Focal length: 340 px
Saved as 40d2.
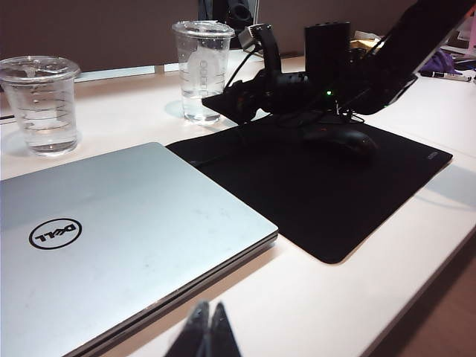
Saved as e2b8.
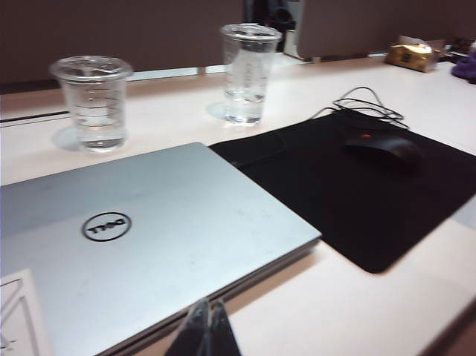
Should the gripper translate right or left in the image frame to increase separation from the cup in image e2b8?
Right.

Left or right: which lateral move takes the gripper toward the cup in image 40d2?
Left.

